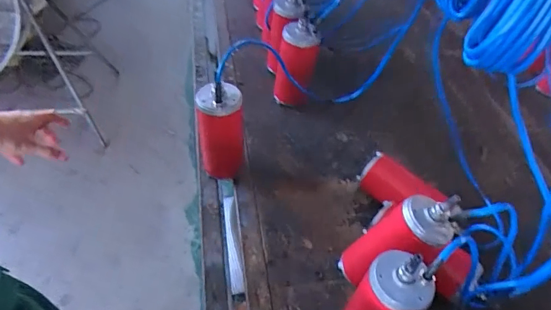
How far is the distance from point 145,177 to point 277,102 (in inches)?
39.02

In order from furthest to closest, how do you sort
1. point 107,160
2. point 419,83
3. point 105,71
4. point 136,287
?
point 105,71, point 107,160, point 136,287, point 419,83

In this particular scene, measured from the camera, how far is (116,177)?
1.694 m

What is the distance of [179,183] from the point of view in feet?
5.428

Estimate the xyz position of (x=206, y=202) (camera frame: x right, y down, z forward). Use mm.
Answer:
(-121, 82, 718)

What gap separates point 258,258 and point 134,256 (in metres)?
1.046

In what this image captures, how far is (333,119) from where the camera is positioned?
84.5 cm

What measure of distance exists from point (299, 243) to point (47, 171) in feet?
4.448

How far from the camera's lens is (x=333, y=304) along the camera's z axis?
0.615m

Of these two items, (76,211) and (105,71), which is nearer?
(76,211)

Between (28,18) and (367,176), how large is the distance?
141.6 cm

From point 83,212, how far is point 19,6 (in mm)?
787

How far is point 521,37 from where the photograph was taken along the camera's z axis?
414 mm

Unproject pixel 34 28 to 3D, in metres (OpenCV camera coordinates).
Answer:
(-0.905, -0.475, 1.548)

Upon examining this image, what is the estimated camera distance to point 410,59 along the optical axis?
0.729 metres

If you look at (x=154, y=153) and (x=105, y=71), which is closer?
(x=154, y=153)

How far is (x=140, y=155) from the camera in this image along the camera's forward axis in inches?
69.00

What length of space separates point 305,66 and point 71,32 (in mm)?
1653

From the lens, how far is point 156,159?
1743mm

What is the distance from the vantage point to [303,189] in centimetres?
77.1

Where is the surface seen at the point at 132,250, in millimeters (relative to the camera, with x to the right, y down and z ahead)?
(-542, 361, 1561)

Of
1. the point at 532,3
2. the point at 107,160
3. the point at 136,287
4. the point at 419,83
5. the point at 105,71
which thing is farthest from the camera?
the point at 105,71

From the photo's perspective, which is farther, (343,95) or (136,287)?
(136,287)
